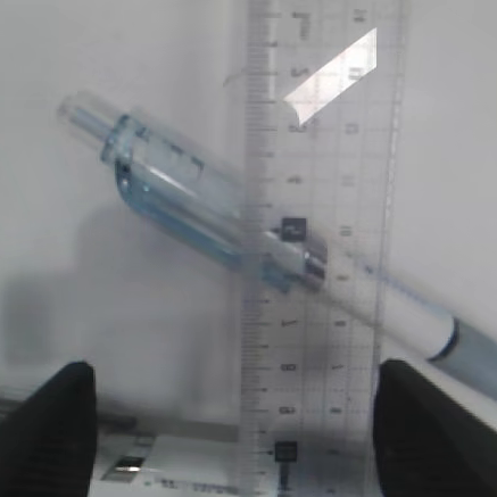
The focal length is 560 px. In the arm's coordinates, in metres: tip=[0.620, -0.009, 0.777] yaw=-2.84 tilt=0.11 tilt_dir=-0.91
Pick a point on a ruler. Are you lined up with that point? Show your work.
Ruler: at (325, 205)
Going straight down, the gripper lands at: (235, 377)
Error right in the image ≈ 0.018 m
Error up in the image ≈ 0.044 m
Image right, in the arm's axes = (cos(yaw), sin(yaw)) = (cos(-2.84), sin(-2.84)) = (-0.955, -0.297)
Image up, in the arm's axes = (-sin(yaw), cos(yaw)) = (0.297, -0.955)
Move = error right × image right + error up × image up = 0.018 × (-0.955, -0.297) + 0.044 × (0.297, -0.955) = (-0.004, -0.047) m
New position = tip + move = (0.620, -0.009) + (-0.004, -0.047) = (0.616, -0.056) m
Distance to move = √((-0.004)² + (-0.047)²) = 0.047 m
Lined up (within 0.02 m)? 0.047 ≥ 0.02, so no
